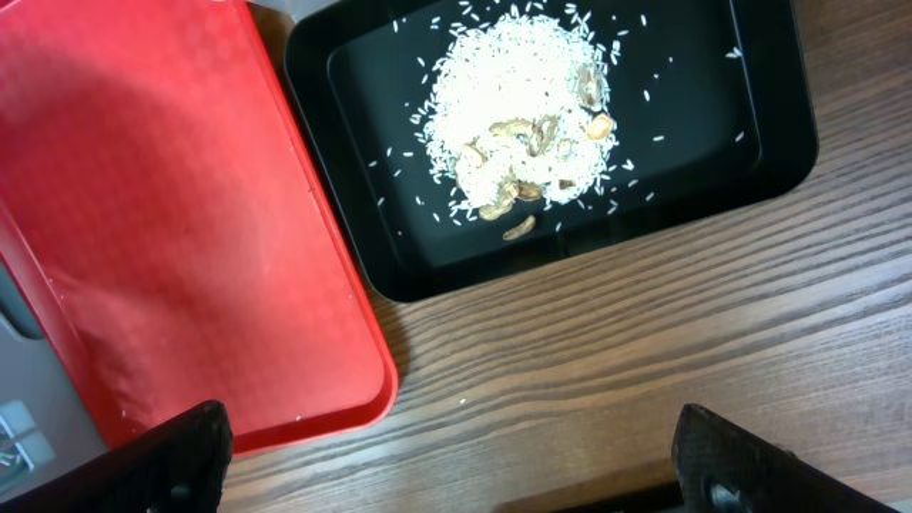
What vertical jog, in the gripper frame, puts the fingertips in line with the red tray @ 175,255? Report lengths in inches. 3.3 in down
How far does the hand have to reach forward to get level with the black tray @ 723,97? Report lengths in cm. 22.2 cm
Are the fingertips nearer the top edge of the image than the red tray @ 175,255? No
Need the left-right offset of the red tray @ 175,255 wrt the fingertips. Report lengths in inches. 8.9 in left
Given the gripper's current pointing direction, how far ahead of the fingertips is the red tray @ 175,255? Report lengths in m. 0.265 m
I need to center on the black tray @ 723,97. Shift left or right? Right
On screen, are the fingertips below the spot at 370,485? No
